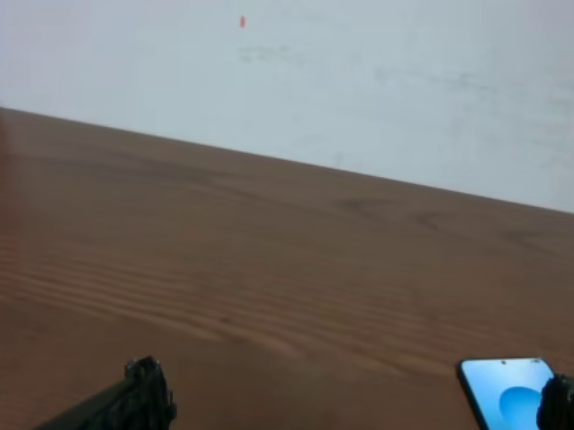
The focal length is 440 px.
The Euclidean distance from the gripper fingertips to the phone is 26 cm.
